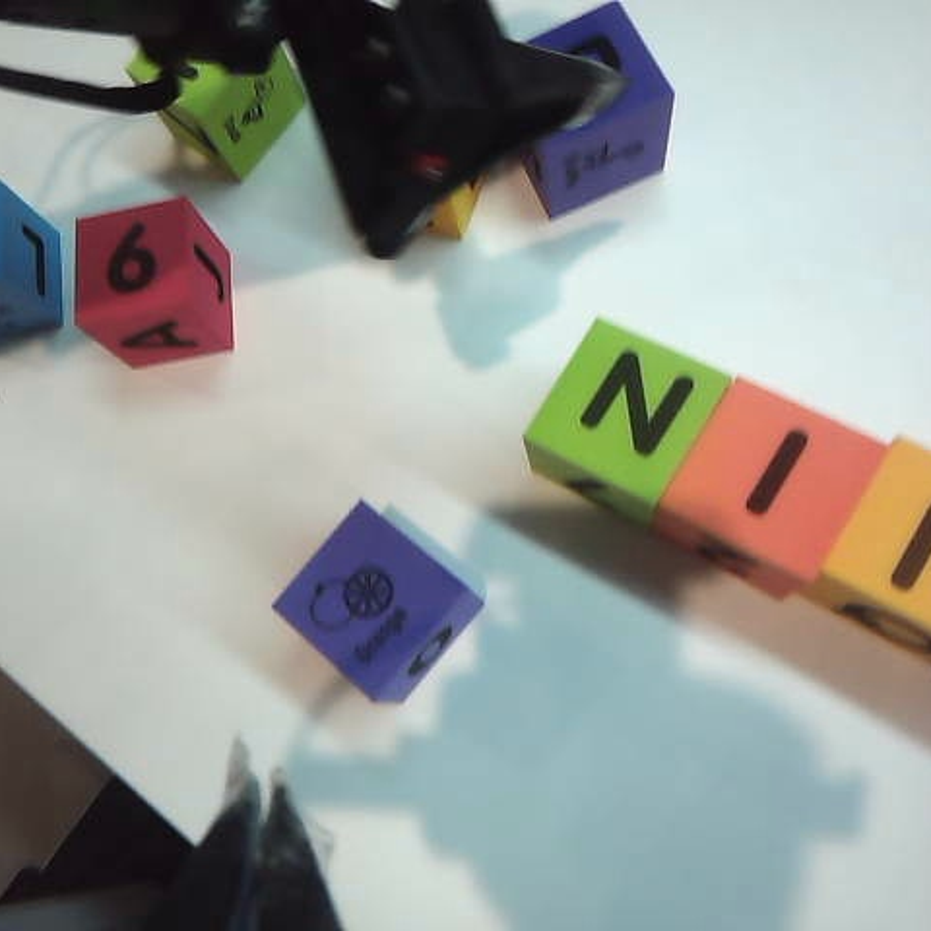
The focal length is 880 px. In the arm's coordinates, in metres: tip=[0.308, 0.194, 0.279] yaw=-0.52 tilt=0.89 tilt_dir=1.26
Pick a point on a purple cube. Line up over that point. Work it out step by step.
Purple cube: at (379, 602)
Going straight down, the gripper lands at: (497, 771)
Error right in the picture ≈ -0.035 m
Error up in the picture ≈ 0.057 m
Picture right, in the arm's axes = (cos(yaw), sin(yaw)) = (cos(-0.52), sin(-0.52)) = (0.868, -0.497)
Picture up, in the arm's axes = (-sin(yaw), cos(yaw)) = (0.497, 0.868)
Move = error right * picture right + error up * picture up = -0.035 * (0.868, -0.497) + 0.057 * (0.497, 0.868) = (-0.002, 0.067) m
Goal = tip + move = (0.308, 0.194) + (-0.002, 0.067) = (0.306, 0.261) m
Distance to move = sqrt((-0.002)^2 + 0.067^2) = 0.067 m
Already lined up (within 0.02 m)? 0.067 >= 0.02, so no
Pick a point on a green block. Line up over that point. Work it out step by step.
Green block: at (611, 435)
Going straight down, the gripper lands at: (497, 771)
Error right in the picture ≈ 0.049 m
Error up in the picture ≈ 0.112 m
Picture right, in the arm's axes = (cos(yaw), sin(yaw)) = (cos(-0.52), sin(-0.52)) = (0.868, -0.497)
Picture up, in the arm's axes = (-sin(yaw), cos(yaw)) = (0.497, 0.868)
Move = error right * picture right + error up * picture up = 0.049 * (0.868, -0.497) + 0.112 * (0.497, 0.868) = (0.098, 0.073) m
Goal = tip + move = (0.308, 0.194) + (0.098, 0.073) = (0.406, 0.267) m
Distance to move = sqrt(0.098^2 + 0.073^2) = 0.122 m
Already lined up (within 0.02 m)? 0.122 >= 0.02, so no
